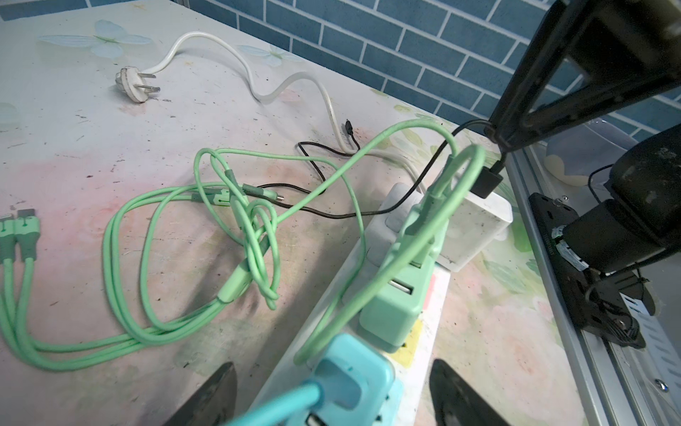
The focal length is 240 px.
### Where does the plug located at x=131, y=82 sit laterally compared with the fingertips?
left: 208 millimetres

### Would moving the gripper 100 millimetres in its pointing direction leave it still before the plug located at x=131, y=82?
yes

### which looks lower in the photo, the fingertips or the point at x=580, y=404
the point at x=580, y=404

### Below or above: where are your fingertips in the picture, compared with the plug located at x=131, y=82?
below

